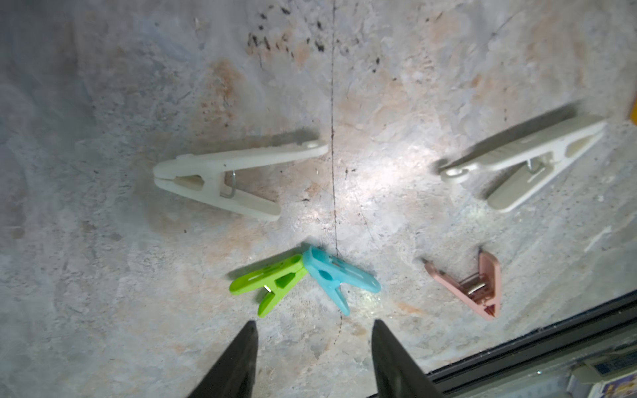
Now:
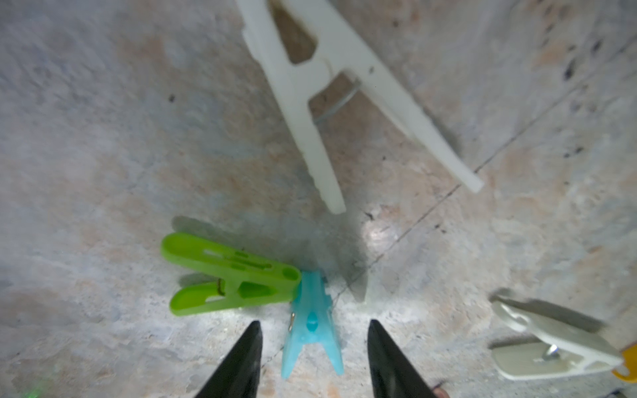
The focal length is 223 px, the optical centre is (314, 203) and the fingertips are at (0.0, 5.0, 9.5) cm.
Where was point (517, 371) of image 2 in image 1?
[511, 201]
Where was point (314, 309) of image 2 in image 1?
[320, 269]
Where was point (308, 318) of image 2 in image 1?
[321, 275]
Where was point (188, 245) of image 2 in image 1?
[241, 281]
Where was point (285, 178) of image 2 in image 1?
[251, 220]
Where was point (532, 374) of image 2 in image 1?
[524, 194]
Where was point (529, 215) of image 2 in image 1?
[395, 114]
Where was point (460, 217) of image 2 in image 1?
[353, 155]
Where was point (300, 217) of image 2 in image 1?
[275, 230]
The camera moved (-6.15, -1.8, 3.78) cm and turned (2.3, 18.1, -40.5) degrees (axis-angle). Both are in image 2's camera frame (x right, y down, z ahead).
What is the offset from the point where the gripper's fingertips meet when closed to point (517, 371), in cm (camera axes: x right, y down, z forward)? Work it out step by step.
Same point in image 1: (511, 201)
Lens distortion: small
Corrected for the turn = (511, 201) rotated by (-2.3, -18.1, 40.5) degrees = (377, 295)
Disparity in x = 377 − 517 = -140 px
Pixels from centre = 377 − 314 = 63 px
Depth = (focal length × move right − pixels from centre × move ahead) / disparity = (223 × (-6.15) − 63 × 3.78) / (-140) = (-1371.45 − 238.14) / (-140) = -1609.59 / (-140) = 11.5 cm
Right of the camera ≈ 10.5 cm
Down from the camera ≈ 8.1 cm
Offset = (right, down, depth) − fingertips = (10.5, 8.1, 11.5) − (0.0, 5.0, 9.5) = (10.5, 3.1, 2.0) cm
Is that point where the fingertips would close? no
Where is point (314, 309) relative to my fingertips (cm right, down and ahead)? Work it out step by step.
Same point in image 1: (320, 269)
Lens distortion: small
Corrected for the turn = (320, 269) rotated by (-2.3, -18.1, 40.5) degrees = (201, 245)
Disparity in x = 201 − 314 = -113 px
Pixels from centre = 201 − 314 = -113 px
Depth = (focal length × move right − pixels from centre × move ahead) / disparity = (223 × (-6.15) − (-113) × 3.78) / (-113) = (-1371.45 − (-427.14)) / (-113) = -944.31 / (-113) = 8.4 cm
Right of the camera ≈ 0.0 cm
Down from the camera ≈ 3.7 cm
Offset = (right, down, depth) − fingertips = (0.0, 3.7, 8.4) − (0.0, 5.0, 9.5) = (0.0, -1.3, -1.1) cm
Is that point where the fingertips would close? maybe
